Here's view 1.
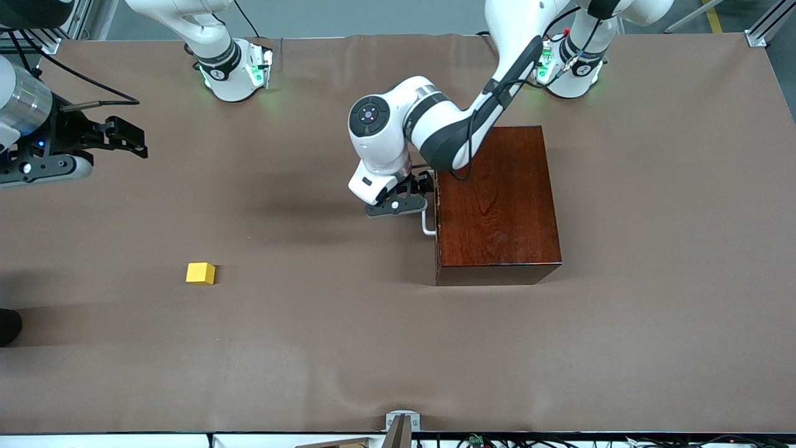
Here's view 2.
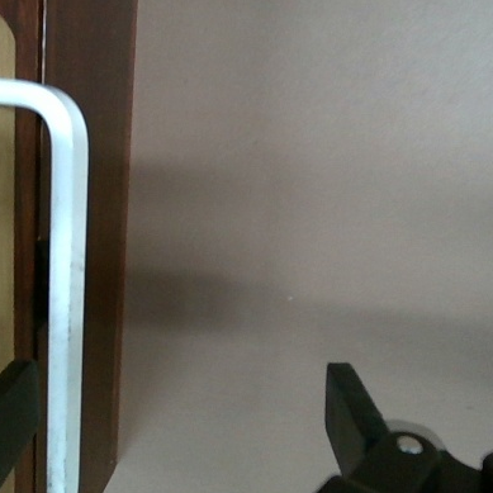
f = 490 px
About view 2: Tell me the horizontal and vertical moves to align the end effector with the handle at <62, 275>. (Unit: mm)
37 to the left / 41 up
